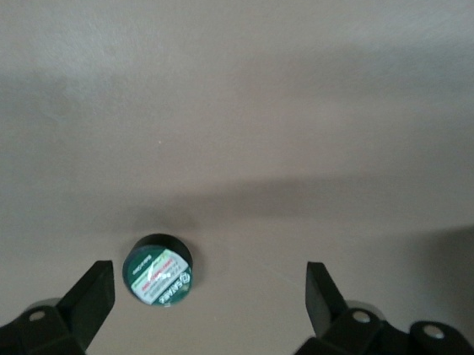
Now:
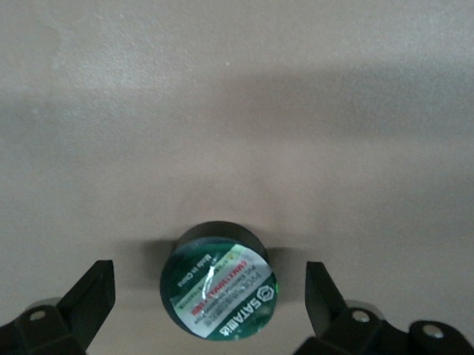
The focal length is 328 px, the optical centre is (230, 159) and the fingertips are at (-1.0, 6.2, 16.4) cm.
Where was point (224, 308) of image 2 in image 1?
[161, 286]
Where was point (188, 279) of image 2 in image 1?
[138, 269]
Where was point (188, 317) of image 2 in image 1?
[140, 291]
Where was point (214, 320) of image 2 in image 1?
[155, 293]
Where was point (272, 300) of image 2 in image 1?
[189, 282]
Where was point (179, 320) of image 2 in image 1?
[134, 293]
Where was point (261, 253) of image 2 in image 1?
[182, 254]
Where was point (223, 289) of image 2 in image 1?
[159, 275]
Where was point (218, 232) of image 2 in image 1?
[156, 242]
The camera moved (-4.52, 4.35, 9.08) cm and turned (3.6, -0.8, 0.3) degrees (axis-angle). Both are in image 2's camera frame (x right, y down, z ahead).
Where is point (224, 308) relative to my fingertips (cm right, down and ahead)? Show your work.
Same point in image 1: (161, 286)
Lens distortion: small
Without the rotation = (161, 286) rotated by (-3.6, 0.8, -0.3) degrees = (165, 310)
Shift in x = 165 - 224 = -59 px
Pixels from centre = 165 - 230 = -65 px
Depth = (focal length * move right - pixels from centre * move ahead) / shift = (328 * (-4.52) - (-65) * 9.08) / (-59) = (-1482.56 - (-590.2)) / (-59) = -892.36 / (-59) = 15.1 cm
Right of the camera = (x - centre x) * depth / focal length = (224 - 230) * 15.1 / 328 = -0.3 cm
Down from the camera = (y - centre y) * depth / focal length = (308 - 159) * 15.1 / 328 = 6.9 cm
Offset = (right, down, depth) - fingertips = (-0.3, 6.9, 15.1) - (-1.0, 6.2, 16.4) = (0.7, 0.7, -1.3) cm
Between the fingers? yes
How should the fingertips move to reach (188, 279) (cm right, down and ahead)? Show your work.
Same point in image 1: (138, 269)
Lens distortion: small
Without the rotation = (138, 269) rotated by (-3.6, 0.8, -0.3) degrees = (141, 292)
Shift in x = 141 - 188 = -47 px
Pixels from centre = 141 - 230 = -89 px
Depth = (focal length * move right - pixels from centre * move ahead) / shift = (328 * (-4.52) - (-89) * 9.08) / (-47) = (-1482.56 - (-808.12)) / (-47) = -674.44 / (-47) = 14.3 cm
Right of the camera = (x - centre x) * depth / focal length = (188 - 230) * 14.3 / 328 = -1.8 cm
Down from the camera = (y - centre y) * depth / focal length = (279 - 159) * 14.3 / 328 = 5.2 cm
Offset = (right, down, depth) - fingertips = (-1.8, 5.2, 14.3) - (-1.0, 6.2, 16.4) = (-0.8, -1.0, -2.1) cm
Between the fingers? maybe
